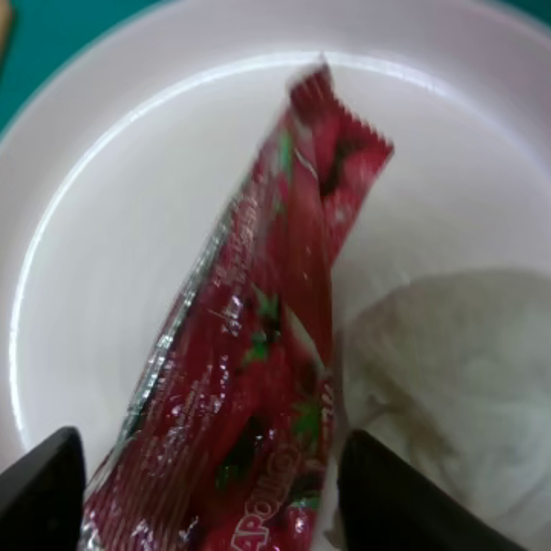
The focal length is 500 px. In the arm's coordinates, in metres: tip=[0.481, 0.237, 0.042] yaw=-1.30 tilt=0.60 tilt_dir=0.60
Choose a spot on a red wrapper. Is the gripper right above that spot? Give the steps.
Red wrapper: at (205, 484)
Going straight down, the gripper lands at: (212, 452)
Gap right in the image ≈ -0.002 m
Gap up in the image ≈ -0.006 m
Image right, in the arm's axes = (cos(yaw), sin(yaw)) = (cos(-1.30), sin(-1.30)) = (0.267, -0.964)
Image up, in the arm's axes = (-sin(yaw), cos(yaw)) = (0.964, 0.267)
Move = gap right × image right + gap up × image up = -0.002 × (0.267, -0.964) + (-0.006) × (0.964, 0.267) = (-0.006, 0.000) m
Goal = tip + move = (0.481, 0.237) + (-0.006, 0.000) = (0.475, 0.237) m
Length of the move = √((-0.006)² + 0.000²) = 0.006 m
Lined up (within 0.02 m)? 0.006 < 0.02, so yes
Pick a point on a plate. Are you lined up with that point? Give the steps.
Plate: at (539, 181)
Going straight down, the gripper lands at: (212, 452)
Gap right in the image ≈ 0.071 m
Gap up in the image ≈ 0.059 m
Image right, in the arm's axes = (cos(yaw), sin(yaw)) = (cos(-1.30), sin(-1.30)) = (0.267, -0.964)
Image up, in the arm's axes = (-sin(yaw), cos(yaw)) = (0.964, 0.267)
Move = gap right × image right + gap up × image up = 0.071 × (0.267, -0.964) + 0.059 × (0.964, 0.267) = (0.076, -0.053) m
Goal = tip + move = (0.481, 0.237) + (0.076, -0.053) = (0.557, 0.184) m
Length of the move = √(0.076² + (-0.053)²) = 0.093 m
Lined up (within 0.02 m)? 0.093 ≥ 0.02, so no
